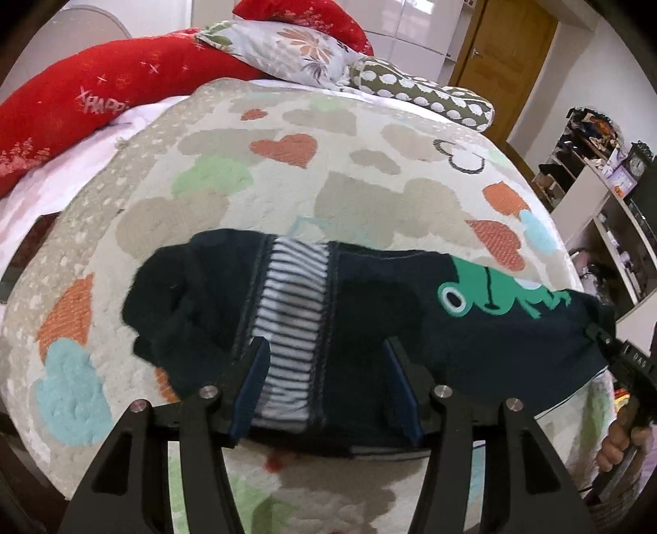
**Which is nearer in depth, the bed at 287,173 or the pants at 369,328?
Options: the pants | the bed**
the pants

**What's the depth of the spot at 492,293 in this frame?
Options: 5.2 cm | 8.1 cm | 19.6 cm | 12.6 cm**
19.6 cm

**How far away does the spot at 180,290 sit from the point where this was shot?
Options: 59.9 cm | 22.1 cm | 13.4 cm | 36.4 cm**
13.4 cm

